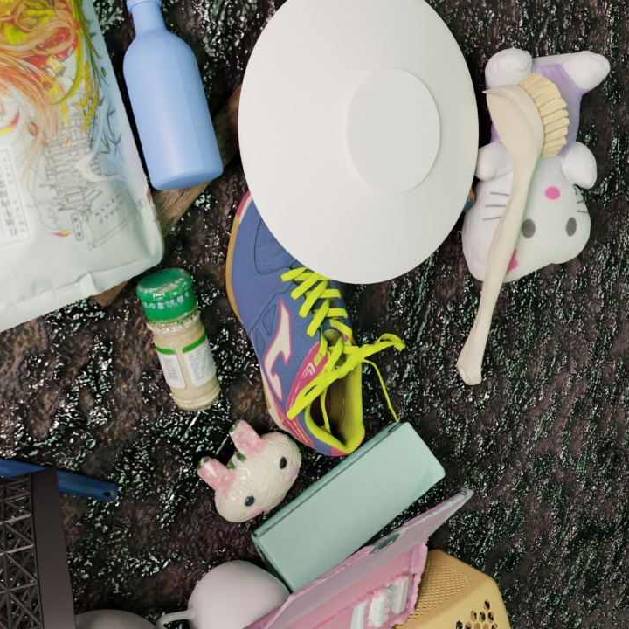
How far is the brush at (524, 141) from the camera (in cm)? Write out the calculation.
Edge pixels: (507, 85), (477, 383)
Physical span across the view: about 25.6 cm
Apparent span = sqrt((507 - 477)^2 + (383 - 85)^2) = 300 px
Focal length: about 800 px
Depth = focal length * physical span / apparent span = 800 * 25.6 / 300 = 68.3 cm
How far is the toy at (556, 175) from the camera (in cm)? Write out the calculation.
Edge pixels: (543, 56), (517, 280)
Physical span across the view: about 20.9 cm
Apparent span = sqrt((543 - 517)^2 + (280 - 56)^2) = 226 px
Depth = focal length * physical span / apparent span = 800 * 20.9 / 226 = 74.0 cm
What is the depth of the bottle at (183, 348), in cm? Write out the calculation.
Edge pixels: (159, 269), (205, 409)
Physical span across the view: about 11.0 cm
Apparent span = sqrt((205 - 159)^2 + (409 - 269)^2) = 147 px
Depth = focal length * physical span / apparent span = 800 * 11.0 / 147 = 59.9 cm
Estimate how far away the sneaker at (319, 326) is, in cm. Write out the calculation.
Edge pixels: (243, 196), (402, 348)
Physical span across the view: about 17.7 cm
Apparent span = sqrt((402 - 243)^2 + (348 - 196)^2) = 220 px
Depth = focal length * physical span / apparent span = 800 * 17.7 / 220 = 64.4 cm
